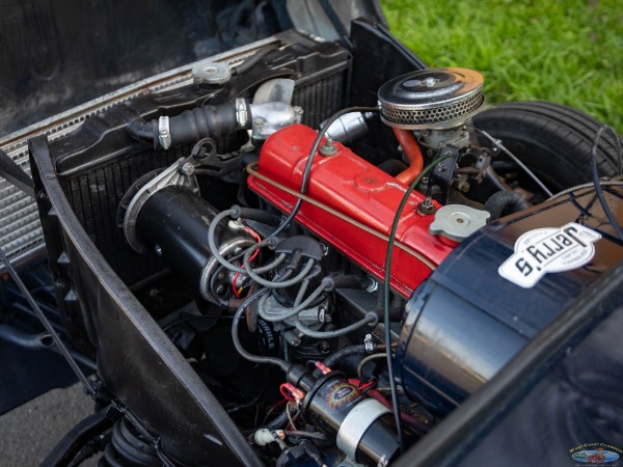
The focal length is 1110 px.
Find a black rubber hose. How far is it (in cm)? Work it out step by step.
Position in the image: (189, 125)
Edges: (130, 134), (249, 113)
Span in pixels = √((249 − 130)² + (134 − 113)²) = 121 px
Real span ≈ 20.8 cm
Depth = focal length × real span ÷ span in pixels = 1110 × 20.8 ÷ 121 = 190.8 cm
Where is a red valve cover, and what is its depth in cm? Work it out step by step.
Position in the image: (352, 201)
Edges: (265, 143), (437, 264)
Span in pixels = √((437 − 265)² + (264 − 143)²) = 210 px
Real span ≈ 34.2 cm
Depth = focal length × real span ÷ span in pixels = 1110 × 34.2 ÷ 210 = 180.8 cm
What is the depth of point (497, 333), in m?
1.460
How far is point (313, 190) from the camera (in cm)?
183.5
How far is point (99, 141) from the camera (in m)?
1.878
